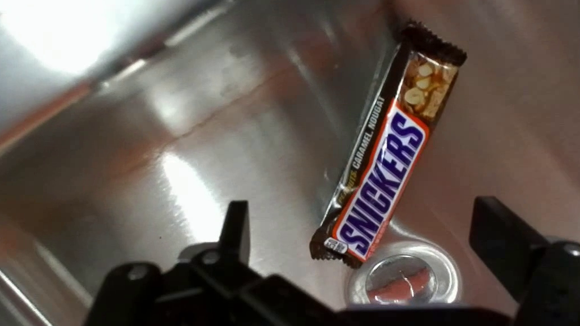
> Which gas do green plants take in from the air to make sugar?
Green plants take in carbon dioxide.
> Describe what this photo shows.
A wrapped Snickers bar lies on a shiny metal surface that looks like the inside of a sink, next to a round metal fitting. Dark gripper fingers reach in from the bottom and right of the view. Bright reflections show on the metal.
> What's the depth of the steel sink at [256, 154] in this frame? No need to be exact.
9 inches
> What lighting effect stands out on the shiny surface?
Bright glare and reflections
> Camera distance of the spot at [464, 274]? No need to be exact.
10 inches
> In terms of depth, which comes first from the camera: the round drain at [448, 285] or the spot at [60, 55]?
the spot at [60, 55]
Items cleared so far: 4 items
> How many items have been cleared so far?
4 items
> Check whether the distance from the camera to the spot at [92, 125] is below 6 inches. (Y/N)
N
